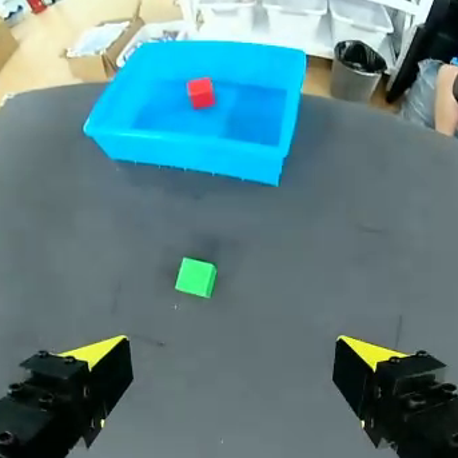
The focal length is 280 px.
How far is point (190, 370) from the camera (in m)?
0.254
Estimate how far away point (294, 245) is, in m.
0.283
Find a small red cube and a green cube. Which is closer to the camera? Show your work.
Small red cube: pixel (202, 98), depth ≈ 31.8 cm
Green cube: pixel (196, 277), depth ≈ 25.0 cm
Depths: 25.0 < 31.8
Answer: green cube
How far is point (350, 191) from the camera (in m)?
0.296
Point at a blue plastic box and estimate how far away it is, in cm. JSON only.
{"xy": [143, 120], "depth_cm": 33.9}
